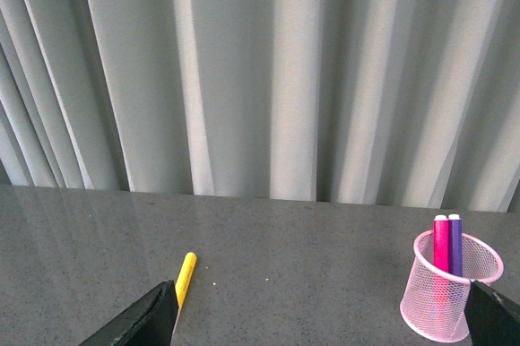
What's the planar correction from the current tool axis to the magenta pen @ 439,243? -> The sideways and vertical offset from the gripper's axis to the magenta pen @ 439,243 is 157 mm to the right and 143 mm down.
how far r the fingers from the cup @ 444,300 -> The cup @ 444,300 is located 316 mm from the end effector's fingertips.
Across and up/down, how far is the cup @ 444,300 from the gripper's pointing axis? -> In the gripper frame, pointing the fingers straight at the cup @ 444,300 calls for a shift of 157 mm to the right and 187 mm down.
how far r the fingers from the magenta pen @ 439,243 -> The magenta pen @ 439,243 is located 321 mm from the end effector's fingertips.
